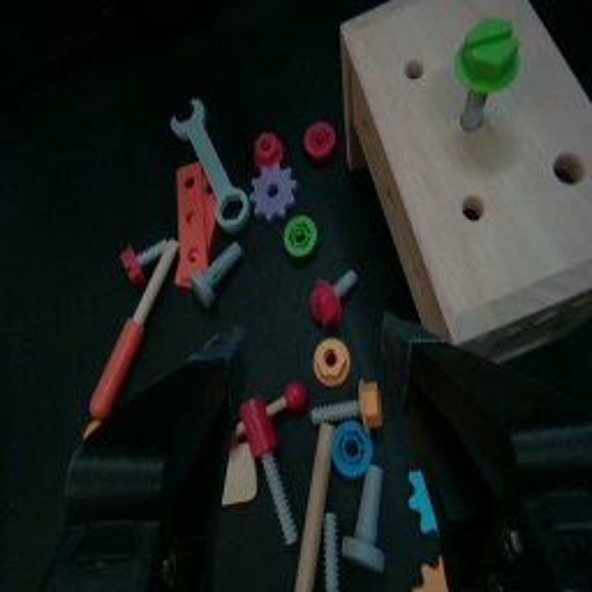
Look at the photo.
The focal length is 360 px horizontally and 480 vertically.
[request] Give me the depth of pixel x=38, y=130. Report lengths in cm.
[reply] 46.6
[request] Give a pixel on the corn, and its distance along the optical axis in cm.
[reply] Corn not visible.
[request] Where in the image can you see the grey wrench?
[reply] x=209, y=163
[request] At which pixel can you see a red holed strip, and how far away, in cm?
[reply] x=190, y=200, 38.3 centimeters
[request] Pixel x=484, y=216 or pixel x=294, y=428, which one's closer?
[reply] pixel x=484, y=216
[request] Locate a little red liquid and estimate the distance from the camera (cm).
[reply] Not in this picture.
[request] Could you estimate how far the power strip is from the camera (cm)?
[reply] Can't see any power strip.
